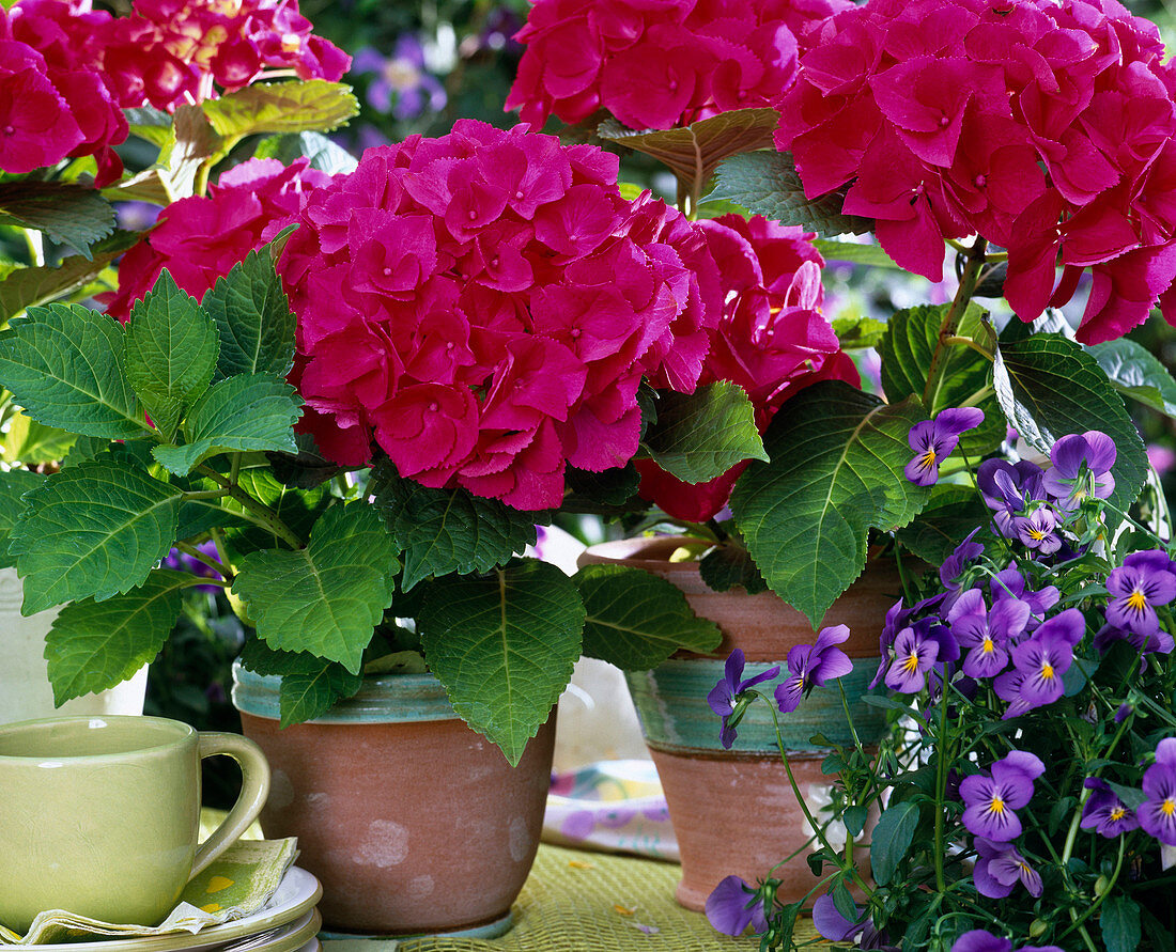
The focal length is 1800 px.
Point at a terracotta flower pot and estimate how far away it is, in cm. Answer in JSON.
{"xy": [747, 774], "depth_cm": 91.1}
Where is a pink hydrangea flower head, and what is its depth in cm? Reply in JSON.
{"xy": [491, 310], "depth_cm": 78.1}
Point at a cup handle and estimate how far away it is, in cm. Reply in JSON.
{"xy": [245, 797], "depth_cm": 80.7}
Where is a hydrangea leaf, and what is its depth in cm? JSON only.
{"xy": [826, 492], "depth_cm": 84.5}
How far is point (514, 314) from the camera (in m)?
0.782
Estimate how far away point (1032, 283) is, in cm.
83.3
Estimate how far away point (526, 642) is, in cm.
81.5
